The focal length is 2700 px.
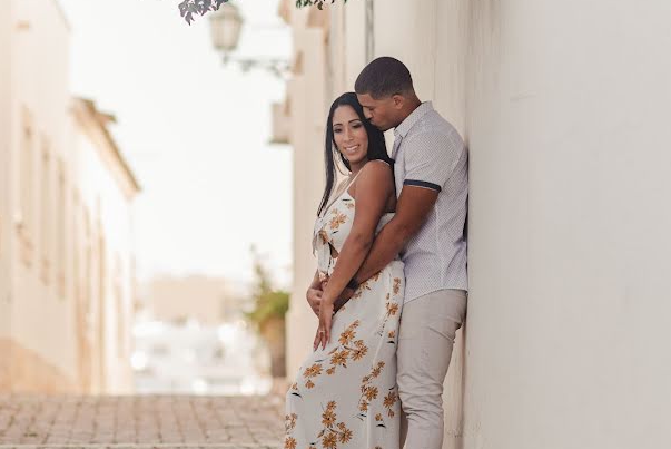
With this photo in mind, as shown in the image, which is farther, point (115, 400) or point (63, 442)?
point (115, 400)

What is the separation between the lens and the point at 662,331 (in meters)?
8.04

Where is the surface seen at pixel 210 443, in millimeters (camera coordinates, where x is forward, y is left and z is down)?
(18696, 865, 1521)

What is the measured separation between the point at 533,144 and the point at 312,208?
66.3ft

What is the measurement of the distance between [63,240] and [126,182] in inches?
817

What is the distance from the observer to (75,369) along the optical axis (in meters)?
55.9

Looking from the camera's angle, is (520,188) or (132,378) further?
(132,378)

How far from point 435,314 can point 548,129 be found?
2.15 metres

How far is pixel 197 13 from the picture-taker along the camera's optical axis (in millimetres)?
11420

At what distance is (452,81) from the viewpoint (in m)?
12.3

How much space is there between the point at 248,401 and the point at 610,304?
59.0ft

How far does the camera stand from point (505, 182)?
401 inches

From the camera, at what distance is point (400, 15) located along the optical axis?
1581 cm

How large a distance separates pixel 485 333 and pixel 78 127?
48.3m

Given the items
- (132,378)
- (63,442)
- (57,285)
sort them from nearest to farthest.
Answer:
(63,442)
(57,285)
(132,378)

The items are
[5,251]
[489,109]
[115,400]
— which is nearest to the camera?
[489,109]

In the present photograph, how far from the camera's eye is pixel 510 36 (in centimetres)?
1005

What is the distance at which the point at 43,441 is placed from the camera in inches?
730

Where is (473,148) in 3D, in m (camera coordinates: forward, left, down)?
(11.35, -0.58, -0.32)

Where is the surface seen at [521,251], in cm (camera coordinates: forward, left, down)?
(977, -67, 10)

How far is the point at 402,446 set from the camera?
11.4m

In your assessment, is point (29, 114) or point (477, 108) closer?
point (477, 108)

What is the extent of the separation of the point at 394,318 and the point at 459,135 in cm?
91
